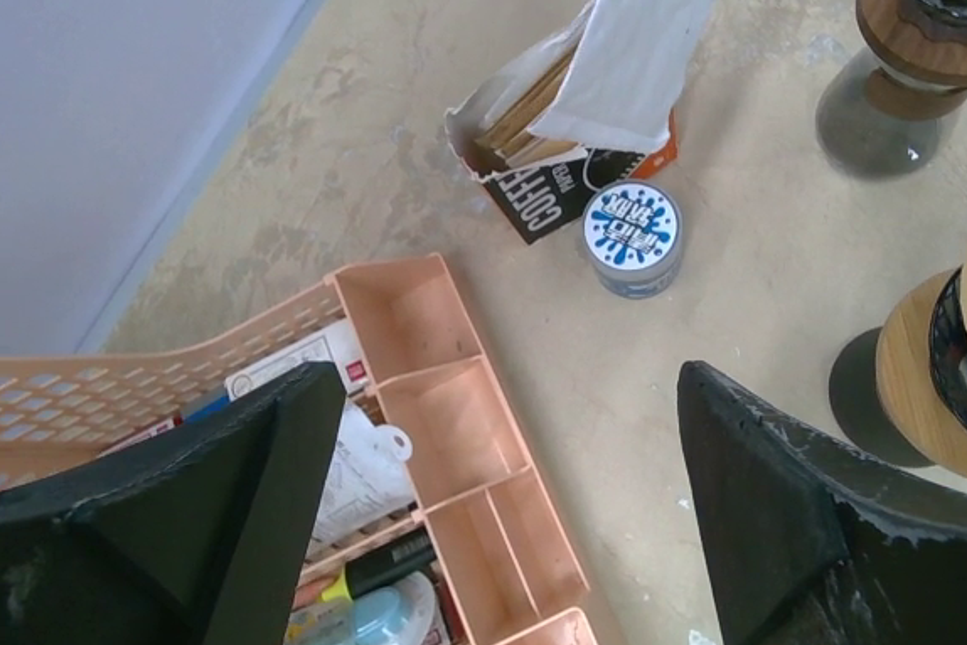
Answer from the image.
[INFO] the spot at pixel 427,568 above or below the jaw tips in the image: below
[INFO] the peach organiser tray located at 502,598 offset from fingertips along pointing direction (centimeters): 4.1
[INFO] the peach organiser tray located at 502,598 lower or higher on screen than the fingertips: lower
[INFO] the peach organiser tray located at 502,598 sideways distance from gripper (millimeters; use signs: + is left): 14
